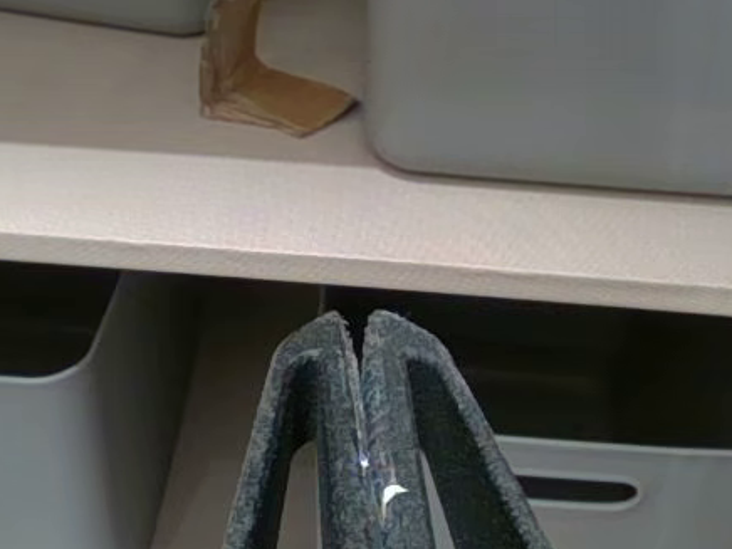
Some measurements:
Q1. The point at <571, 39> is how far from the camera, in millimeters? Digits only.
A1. 446

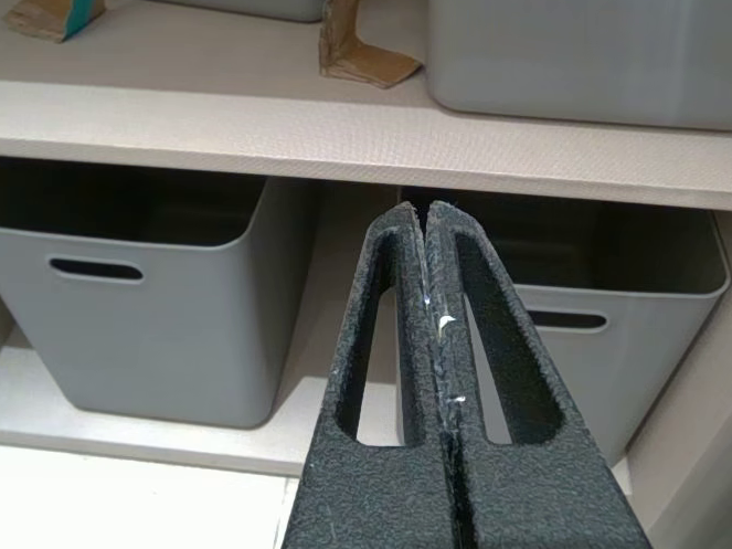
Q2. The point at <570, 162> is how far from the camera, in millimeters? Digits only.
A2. 459

